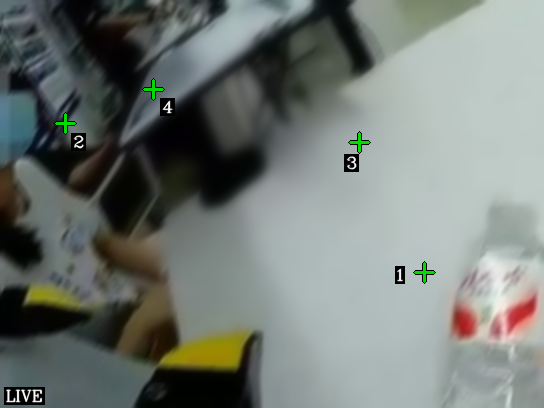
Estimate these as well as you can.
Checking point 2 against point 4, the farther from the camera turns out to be point 2.
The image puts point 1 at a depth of 269 millimeters.
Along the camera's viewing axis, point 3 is 426 millimeters out.
